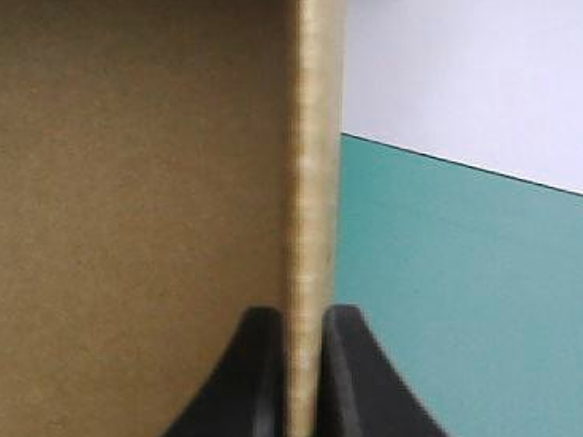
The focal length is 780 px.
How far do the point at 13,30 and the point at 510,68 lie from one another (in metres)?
0.489

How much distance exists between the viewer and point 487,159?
589 millimetres

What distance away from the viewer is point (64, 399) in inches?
8.92

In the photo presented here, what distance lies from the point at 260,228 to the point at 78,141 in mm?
57

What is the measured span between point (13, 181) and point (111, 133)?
1.26 inches

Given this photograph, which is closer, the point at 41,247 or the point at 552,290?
the point at 41,247

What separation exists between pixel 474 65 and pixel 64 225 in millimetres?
493

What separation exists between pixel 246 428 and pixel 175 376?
140 mm

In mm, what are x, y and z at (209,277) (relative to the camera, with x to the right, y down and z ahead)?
(-22, 16, 217)

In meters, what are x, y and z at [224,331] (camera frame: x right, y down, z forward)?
(-0.018, 0.031, 0.217)

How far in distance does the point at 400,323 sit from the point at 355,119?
216 mm

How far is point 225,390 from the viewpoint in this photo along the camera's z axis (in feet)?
0.307

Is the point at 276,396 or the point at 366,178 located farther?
the point at 366,178

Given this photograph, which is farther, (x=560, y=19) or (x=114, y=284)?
(x=560, y=19)

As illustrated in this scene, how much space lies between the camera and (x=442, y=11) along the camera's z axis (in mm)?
693

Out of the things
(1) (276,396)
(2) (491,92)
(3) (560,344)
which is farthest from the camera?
(2) (491,92)

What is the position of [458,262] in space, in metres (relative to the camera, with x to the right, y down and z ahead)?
(0.110, 0.028, 0.520)

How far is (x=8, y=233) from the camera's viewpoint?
22.4cm

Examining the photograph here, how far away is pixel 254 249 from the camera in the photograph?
0.214 m

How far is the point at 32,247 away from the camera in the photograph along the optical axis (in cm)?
22.3

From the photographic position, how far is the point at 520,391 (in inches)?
18.35

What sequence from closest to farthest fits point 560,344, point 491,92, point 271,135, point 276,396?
point 276,396, point 271,135, point 560,344, point 491,92

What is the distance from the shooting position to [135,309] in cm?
22.1
